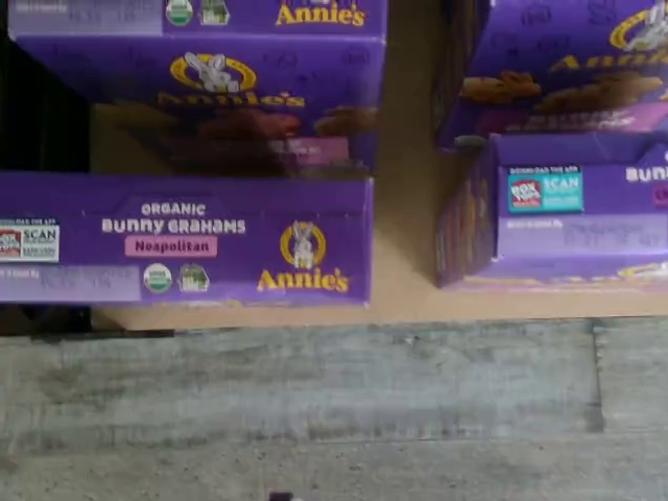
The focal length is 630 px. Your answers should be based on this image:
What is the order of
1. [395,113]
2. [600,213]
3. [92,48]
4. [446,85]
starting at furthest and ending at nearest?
1. [395,113]
2. [446,85]
3. [92,48]
4. [600,213]

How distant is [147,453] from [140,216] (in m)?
0.318

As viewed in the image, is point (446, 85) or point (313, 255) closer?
point (313, 255)

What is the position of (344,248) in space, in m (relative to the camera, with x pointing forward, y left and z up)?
(0.215, -0.001, 0.004)

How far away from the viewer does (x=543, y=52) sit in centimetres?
27.0

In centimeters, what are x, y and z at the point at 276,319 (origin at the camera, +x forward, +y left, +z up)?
(41.6, 4.4, -3.8)

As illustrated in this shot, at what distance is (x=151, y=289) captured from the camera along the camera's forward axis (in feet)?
0.712

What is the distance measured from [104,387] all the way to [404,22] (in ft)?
1.146

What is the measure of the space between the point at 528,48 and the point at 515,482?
0.323 m

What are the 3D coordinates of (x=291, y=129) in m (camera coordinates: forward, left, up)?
(0.326, 0.027, 0.068)

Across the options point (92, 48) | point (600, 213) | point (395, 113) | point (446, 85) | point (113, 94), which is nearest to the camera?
point (600, 213)

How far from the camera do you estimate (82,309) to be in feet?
1.387

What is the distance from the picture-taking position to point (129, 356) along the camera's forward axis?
49.1 centimetres

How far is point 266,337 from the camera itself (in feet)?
1.597

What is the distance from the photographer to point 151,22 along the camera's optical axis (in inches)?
8.90

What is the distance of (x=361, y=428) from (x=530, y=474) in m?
0.127

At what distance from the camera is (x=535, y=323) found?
477 millimetres

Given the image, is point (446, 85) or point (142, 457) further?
point (142, 457)

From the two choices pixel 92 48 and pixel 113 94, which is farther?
pixel 113 94

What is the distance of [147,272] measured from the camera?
21.7 cm

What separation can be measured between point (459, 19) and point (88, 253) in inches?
8.07

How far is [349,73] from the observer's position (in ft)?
0.831

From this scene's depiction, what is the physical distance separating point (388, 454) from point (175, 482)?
0.531 ft
